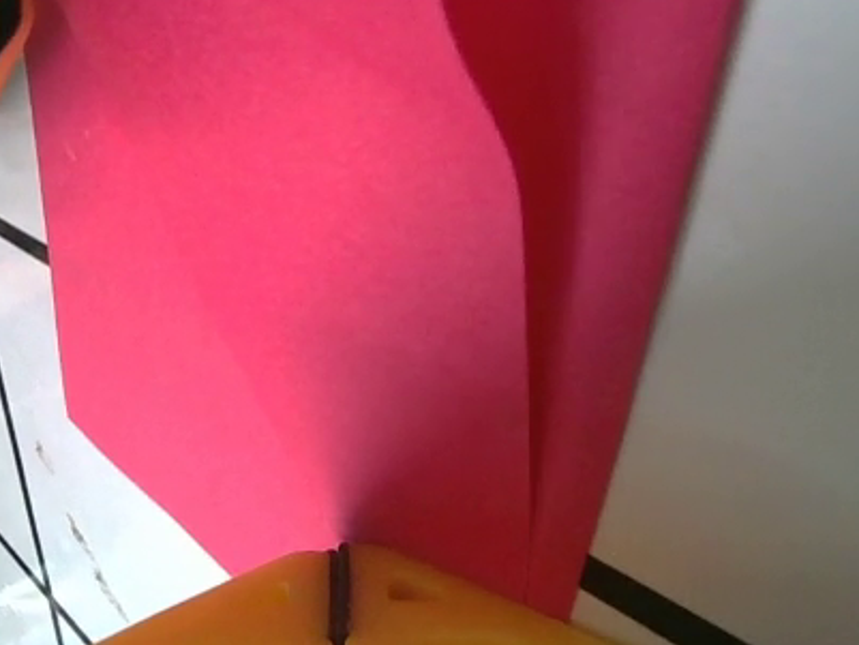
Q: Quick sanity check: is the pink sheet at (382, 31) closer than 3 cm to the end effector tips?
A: Nope
